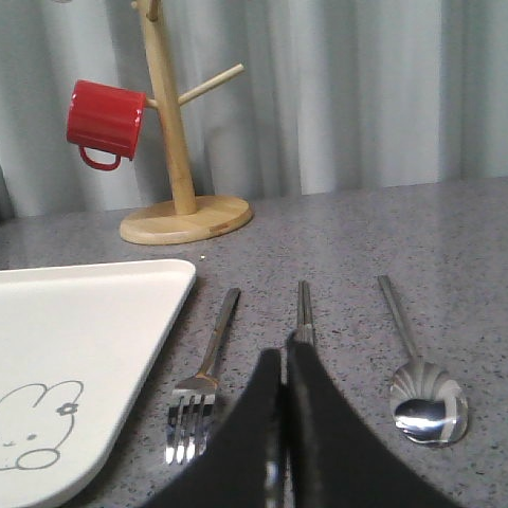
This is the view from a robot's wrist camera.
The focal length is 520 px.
Which is horizontally closer to the left edge of the image, the four-tined fork near (202, 383) or the oval-bowled spoon near (424, 400)? Answer: the four-tined fork
Moving the oval-bowled spoon near (424, 400) only sideways to close the gap with the four-tined fork near (202, 383), does it go right or left? Answer: left
